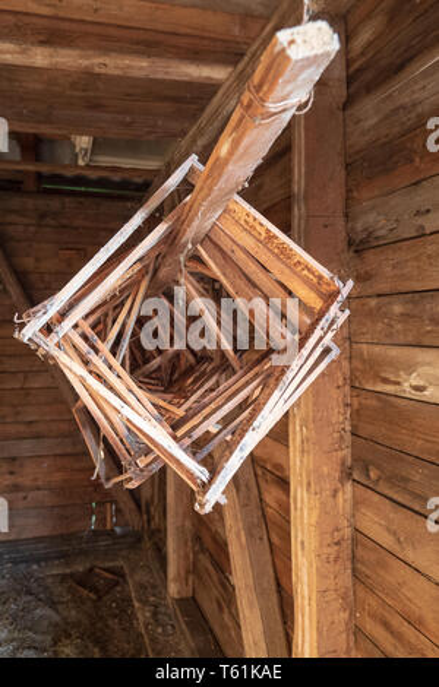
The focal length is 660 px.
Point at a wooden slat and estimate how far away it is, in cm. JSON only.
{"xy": [253, 567], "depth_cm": 233.2}
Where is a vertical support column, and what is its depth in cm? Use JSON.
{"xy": [325, 392], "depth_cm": 187.1}
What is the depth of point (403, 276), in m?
1.659
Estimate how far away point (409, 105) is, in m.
1.640
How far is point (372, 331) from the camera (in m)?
1.781
